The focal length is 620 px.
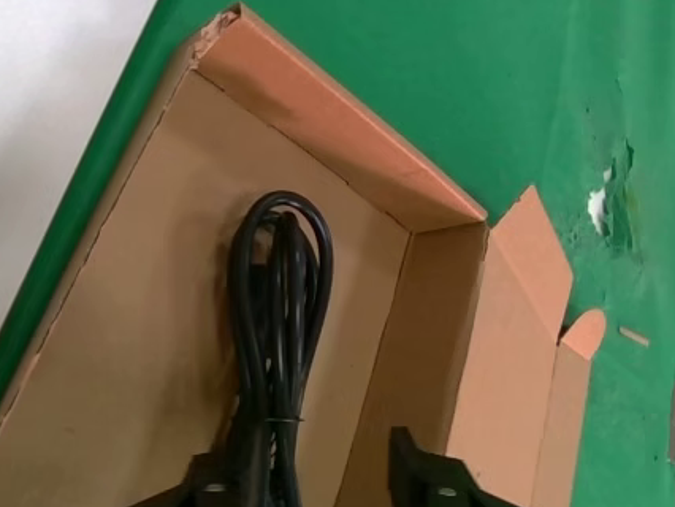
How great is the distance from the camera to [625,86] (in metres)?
0.597

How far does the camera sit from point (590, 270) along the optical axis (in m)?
0.520

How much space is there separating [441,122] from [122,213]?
0.229 m

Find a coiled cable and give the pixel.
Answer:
(278, 308)

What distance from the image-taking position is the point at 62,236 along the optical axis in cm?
23.0

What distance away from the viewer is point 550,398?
1.508ft

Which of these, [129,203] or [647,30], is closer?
[129,203]

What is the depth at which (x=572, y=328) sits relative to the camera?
47.9 cm

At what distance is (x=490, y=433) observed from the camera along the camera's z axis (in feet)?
1.150

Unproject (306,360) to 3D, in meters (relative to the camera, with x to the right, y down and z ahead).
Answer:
(-0.014, 0.046, 0.271)

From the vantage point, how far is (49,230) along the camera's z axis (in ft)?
0.743

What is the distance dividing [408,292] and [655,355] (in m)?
0.351

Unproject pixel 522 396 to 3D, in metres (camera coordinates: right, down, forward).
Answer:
(0.114, 0.088, 0.399)

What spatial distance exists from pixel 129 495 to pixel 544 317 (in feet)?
0.963

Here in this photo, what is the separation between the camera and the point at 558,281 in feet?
1.450

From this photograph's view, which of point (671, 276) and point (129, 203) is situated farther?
point (671, 276)

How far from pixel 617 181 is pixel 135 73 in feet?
1.502
